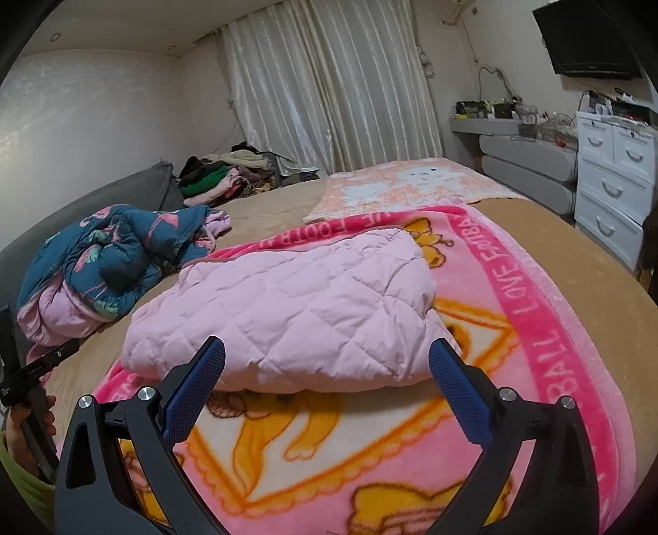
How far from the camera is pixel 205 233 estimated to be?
103.2 cm

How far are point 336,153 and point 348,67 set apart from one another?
1008 millimetres

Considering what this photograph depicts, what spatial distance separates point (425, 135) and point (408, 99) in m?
0.447

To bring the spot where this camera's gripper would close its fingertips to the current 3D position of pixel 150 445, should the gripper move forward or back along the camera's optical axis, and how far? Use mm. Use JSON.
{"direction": "back", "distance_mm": 86}

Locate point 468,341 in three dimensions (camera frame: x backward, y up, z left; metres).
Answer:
(-0.292, -0.096, -0.190)

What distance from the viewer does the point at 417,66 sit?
74.82 inches

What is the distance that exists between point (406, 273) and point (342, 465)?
0.797ft

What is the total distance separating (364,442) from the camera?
228mm

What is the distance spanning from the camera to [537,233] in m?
0.443

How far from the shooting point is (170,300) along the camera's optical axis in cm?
45.4

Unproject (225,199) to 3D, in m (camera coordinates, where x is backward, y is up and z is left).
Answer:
(-2.029, 0.617, 0.891)

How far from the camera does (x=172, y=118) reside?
2096 mm

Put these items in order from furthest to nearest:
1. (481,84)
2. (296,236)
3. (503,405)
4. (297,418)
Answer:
(481,84)
(296,236)
(297,418)
(503,405)

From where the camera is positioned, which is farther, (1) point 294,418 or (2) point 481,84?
(2) point 481,84

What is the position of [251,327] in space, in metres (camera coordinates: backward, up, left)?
(-0.296, -0.071, 0.093)

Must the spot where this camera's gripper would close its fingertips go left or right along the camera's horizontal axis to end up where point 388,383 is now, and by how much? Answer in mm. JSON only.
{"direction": "right", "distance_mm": 65}

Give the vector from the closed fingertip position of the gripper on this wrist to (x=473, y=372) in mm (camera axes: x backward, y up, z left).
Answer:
(51, -2, -54)

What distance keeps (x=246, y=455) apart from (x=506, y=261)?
530 mm

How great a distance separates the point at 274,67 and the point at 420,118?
170.2cm

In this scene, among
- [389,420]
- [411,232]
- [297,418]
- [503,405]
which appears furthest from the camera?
[411,232]

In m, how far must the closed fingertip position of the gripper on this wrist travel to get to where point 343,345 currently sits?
0.144

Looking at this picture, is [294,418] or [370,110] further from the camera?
[370,110]

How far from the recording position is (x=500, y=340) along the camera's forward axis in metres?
0.272

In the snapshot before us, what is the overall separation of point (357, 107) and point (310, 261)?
8.345ft

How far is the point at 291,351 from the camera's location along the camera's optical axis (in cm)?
26.7

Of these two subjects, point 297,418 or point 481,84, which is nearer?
point 297,418

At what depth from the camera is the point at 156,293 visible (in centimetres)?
78.5
